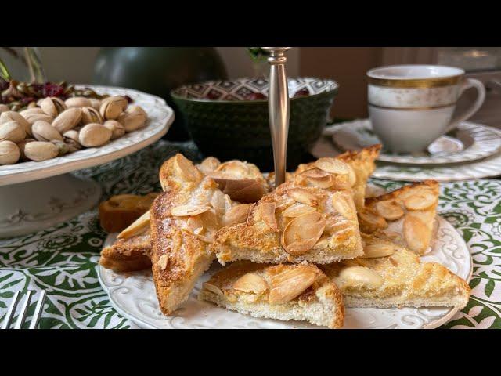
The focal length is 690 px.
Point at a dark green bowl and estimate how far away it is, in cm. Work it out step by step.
Pixel: (250, 118)
Opposite edges: (183, 118), (327, 118)
Apparent span = 327 - 183 = 144 px
Physical span: about 11.9 cm
Depth = focal length * physical span / apparent span = 690 * 11.9 / 144 = 57.0 cm
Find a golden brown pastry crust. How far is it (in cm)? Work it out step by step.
Pixel: (272, 241)
Opposite edges: (213, 243), (355, 219)
Apparent span = sqrt((355 - 213)^2 + (243 - 219)^2) = 144 px
Physical span: about 8.1 cm
Depth = focal length * physical span / apparent span = 690 * 8.1 / 144 = 38.8 cm
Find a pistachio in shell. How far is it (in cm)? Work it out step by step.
Pixel: (94, 135)
Opposite edges: (78, 137), (110, 133)
Apparent span = sqrt((110 - 78)^2 + (137 - 133)^2) = 32 px
Physical span: about 2.3 cm
Depth = focal length * physical span / apparent span = 690 * 2.3 / 32 = 49.6 cm
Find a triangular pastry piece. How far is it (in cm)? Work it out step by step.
Pixel: (182, 229)
Opposite edges: (170, 312), (192, 164)
Apparent span = sqrt((192 - 170)^2 + (312 - 164)^2) = 150 px
Physical span: about 8.8 cm
Depth = focal length * physical span / apparent span = 690 * 8.8 / 150 = 40.5 cm
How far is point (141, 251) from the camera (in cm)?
41.0
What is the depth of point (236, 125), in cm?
55.8
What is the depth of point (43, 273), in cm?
42.6
